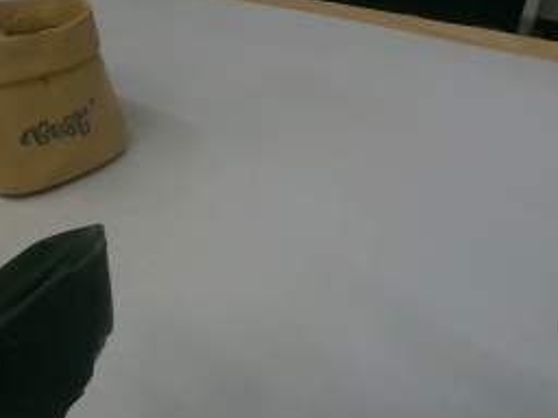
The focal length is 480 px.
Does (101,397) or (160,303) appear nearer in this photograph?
(101,397)

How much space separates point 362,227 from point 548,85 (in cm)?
19.8

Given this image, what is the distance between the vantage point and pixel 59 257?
0.072 m

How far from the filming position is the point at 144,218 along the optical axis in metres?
0.229

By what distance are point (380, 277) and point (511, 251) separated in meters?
0.060

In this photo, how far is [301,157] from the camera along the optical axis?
0.263 m

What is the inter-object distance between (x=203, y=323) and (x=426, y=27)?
0.400 meters

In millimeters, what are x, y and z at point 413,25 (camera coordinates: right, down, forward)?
(133, -182, 469)

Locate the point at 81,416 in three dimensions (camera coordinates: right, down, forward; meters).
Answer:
(-0.064, 0.068, 0.153)

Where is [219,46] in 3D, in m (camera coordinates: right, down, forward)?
(-0.049, -0.133, 0.391)

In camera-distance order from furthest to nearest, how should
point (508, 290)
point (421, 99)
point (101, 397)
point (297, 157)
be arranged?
point (421, 99) → point (297, 157) → point (508, 290) → point (101, 397)

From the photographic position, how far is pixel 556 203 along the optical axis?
0.735 feet

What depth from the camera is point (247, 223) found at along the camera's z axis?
22.3 centimetres

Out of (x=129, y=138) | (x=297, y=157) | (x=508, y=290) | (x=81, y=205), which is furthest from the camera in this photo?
(x=129, y=138)

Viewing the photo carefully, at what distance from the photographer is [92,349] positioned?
0.255ft

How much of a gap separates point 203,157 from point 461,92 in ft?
0.579

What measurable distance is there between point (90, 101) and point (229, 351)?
0.148 meters

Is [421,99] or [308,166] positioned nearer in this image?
[308,166]

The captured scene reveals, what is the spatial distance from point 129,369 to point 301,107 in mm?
198

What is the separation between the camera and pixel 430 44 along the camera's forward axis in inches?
14.89

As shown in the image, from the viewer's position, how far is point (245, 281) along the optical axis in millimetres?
195

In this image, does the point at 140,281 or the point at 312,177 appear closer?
the point at 140,281

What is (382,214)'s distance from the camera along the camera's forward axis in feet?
0.732
